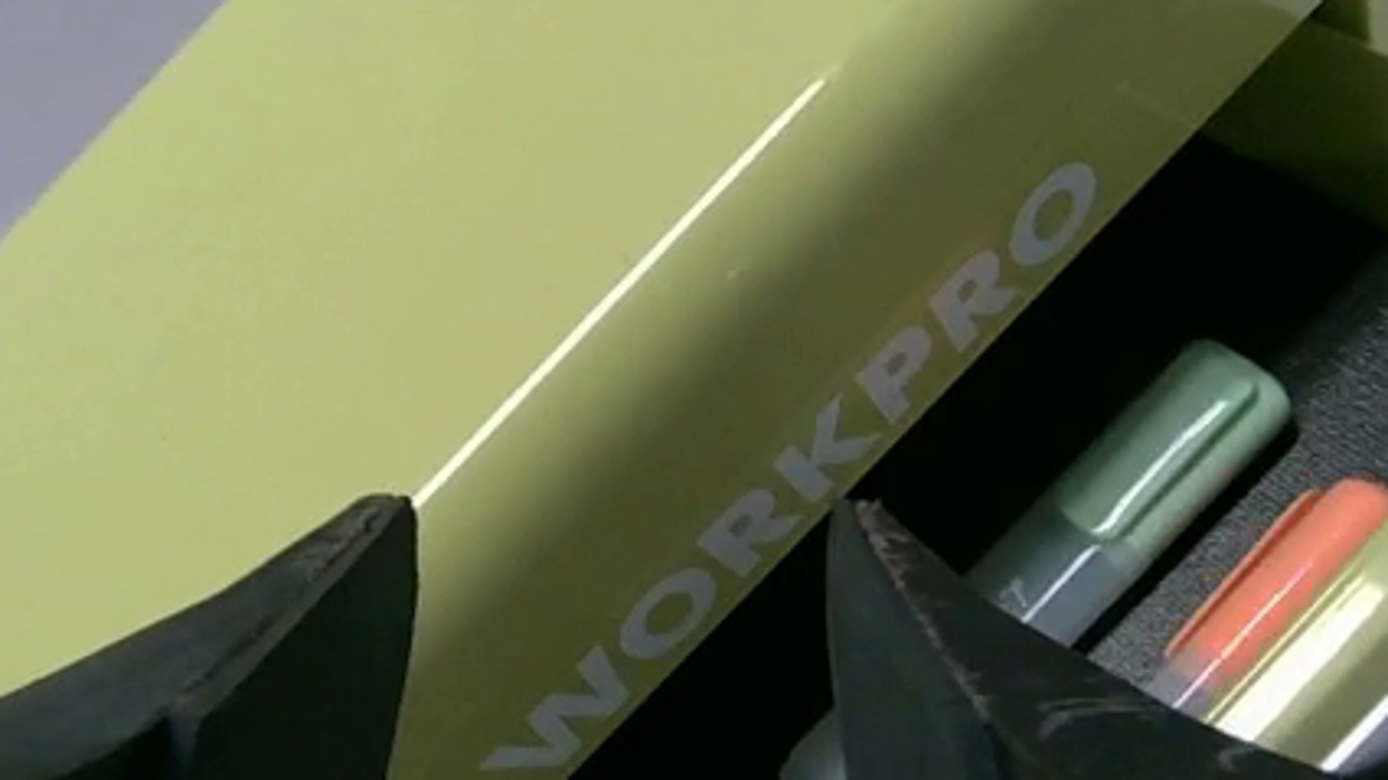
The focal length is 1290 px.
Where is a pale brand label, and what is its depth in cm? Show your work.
Position in the image: (971, 305)
Endpoints: (523, 768), (1097, 173)
Size in the image = sqrt((1097 - 523)^2 + (768 - 173)^2) = 827 px
Actual size ≈ 12.8 cm
Distance from the camera = focal length * actual size / size in the image = 1290 * 12.8 / 827 = 20.0 cm
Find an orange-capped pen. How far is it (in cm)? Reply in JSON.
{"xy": [1327, 520], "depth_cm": 22.3}
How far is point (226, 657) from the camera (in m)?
0.094
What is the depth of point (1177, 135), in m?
0.204
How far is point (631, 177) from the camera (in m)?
0.177
